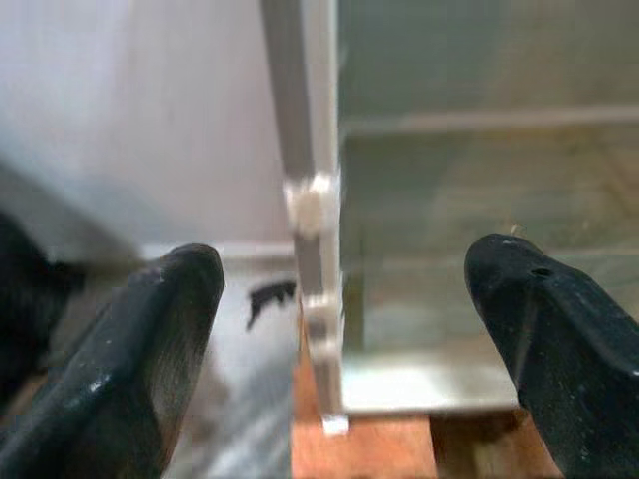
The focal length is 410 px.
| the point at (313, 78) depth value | 20.0 centimetres |
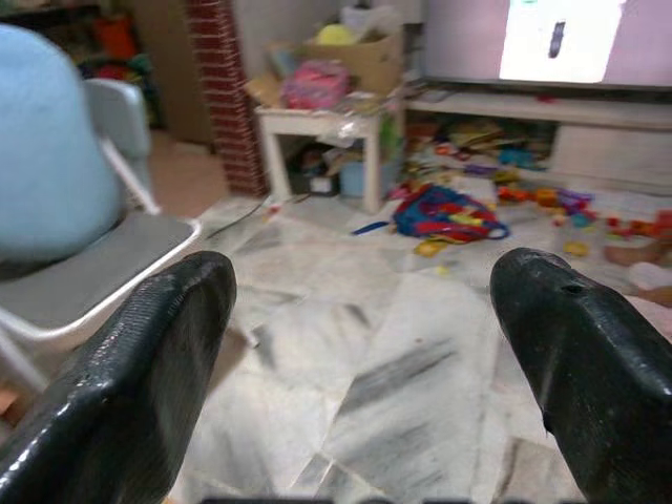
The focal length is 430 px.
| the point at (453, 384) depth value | 102.4 centimetres |
